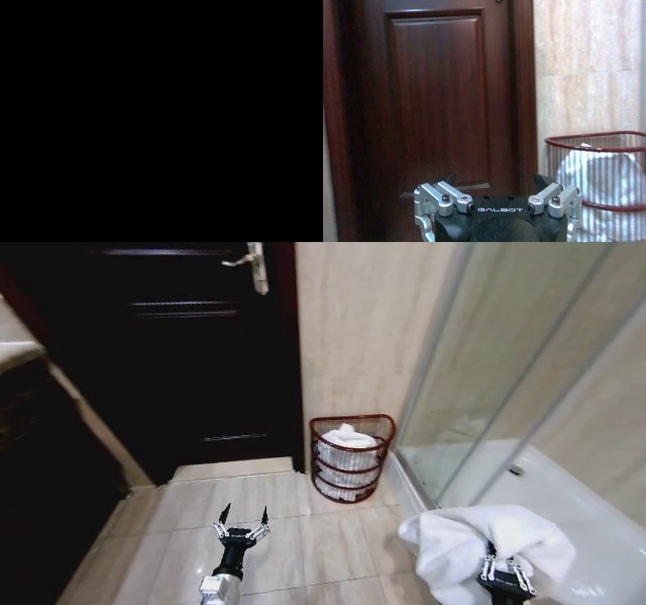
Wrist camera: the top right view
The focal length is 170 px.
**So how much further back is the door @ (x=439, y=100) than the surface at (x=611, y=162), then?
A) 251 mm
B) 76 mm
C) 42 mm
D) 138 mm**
A

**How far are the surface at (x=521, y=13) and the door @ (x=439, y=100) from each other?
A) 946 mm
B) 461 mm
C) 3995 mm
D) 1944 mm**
B

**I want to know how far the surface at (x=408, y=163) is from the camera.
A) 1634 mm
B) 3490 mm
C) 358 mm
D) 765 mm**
D

